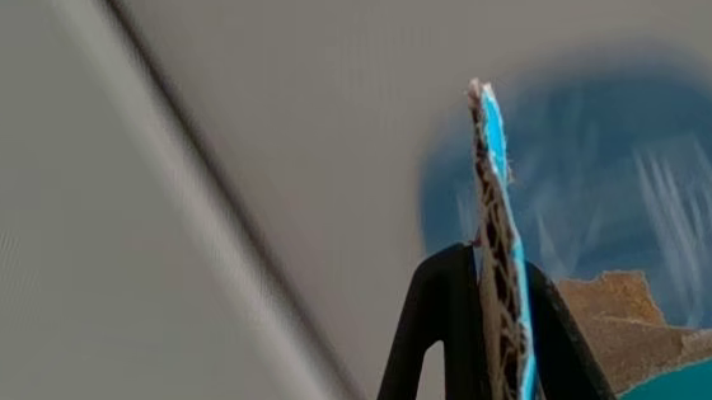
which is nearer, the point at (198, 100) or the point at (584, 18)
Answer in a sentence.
The nearer to the camera, of the point at (198, 100) and the point at (584, 18), is the point at (584, 18).

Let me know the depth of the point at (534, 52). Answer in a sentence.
The range from the camera to the point at (534, 52) is 7.6 in.

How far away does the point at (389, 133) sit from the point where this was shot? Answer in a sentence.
The range from the camera to the point at (389, 133) is 8.5 in.

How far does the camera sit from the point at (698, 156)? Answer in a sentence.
The distance between the lens and the point at (698, 156) is 7.5 in.

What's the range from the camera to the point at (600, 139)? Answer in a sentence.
The z-distance from the camera to the point at (600, 139) is 7.8 in.

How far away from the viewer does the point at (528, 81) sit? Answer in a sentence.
The point at (528, 81) appears at a camera distance of 7.8 in.

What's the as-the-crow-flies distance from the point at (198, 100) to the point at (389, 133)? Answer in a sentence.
Going straight from the point at (198, 100) to the point at (389, 133) covers 2.2 in.

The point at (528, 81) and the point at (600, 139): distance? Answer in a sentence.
The vector from the point at (528, 81) to the point at (600, 139) has a length of 0.9 in.

